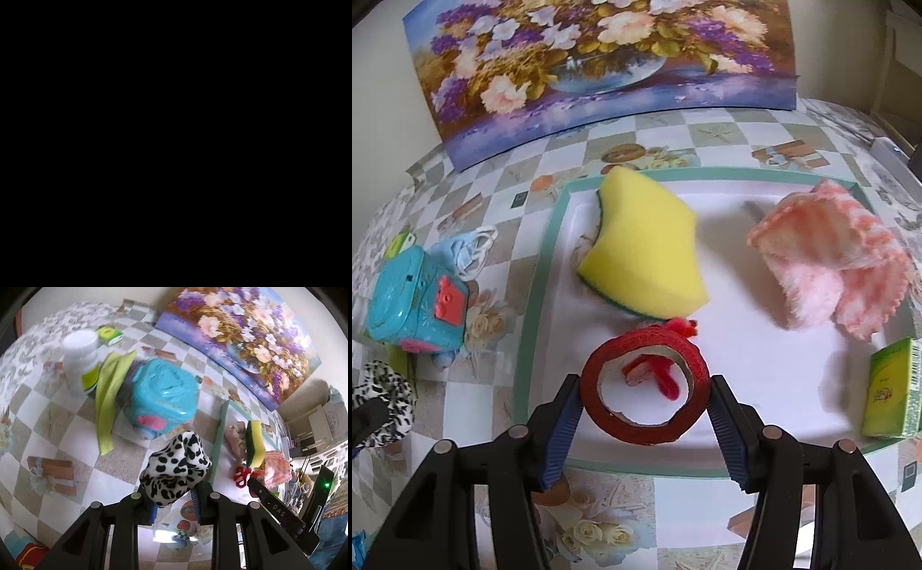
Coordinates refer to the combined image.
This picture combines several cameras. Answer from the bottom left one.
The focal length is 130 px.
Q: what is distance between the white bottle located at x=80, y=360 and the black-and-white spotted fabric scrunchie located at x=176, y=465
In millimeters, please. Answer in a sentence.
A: The white bottle located at x=80, y=360 and the black-and-white spotted fabric scrunchie located at x=176, y=465 sit about 169mm from each other.
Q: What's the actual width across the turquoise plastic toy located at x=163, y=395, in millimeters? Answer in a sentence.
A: To fit around the turquoise plastic toy located at x=163, y=395, the fingers should spread 81mm.
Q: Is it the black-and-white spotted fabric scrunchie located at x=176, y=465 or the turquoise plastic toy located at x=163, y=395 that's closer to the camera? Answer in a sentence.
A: The black-and-white spotted fabric scrunchie located at x=176, y=465 and the turquoise plastic toy located at x=163, y=395 differ in depth, and the closer of them is the black-and-white spotted fabric scrunchie.
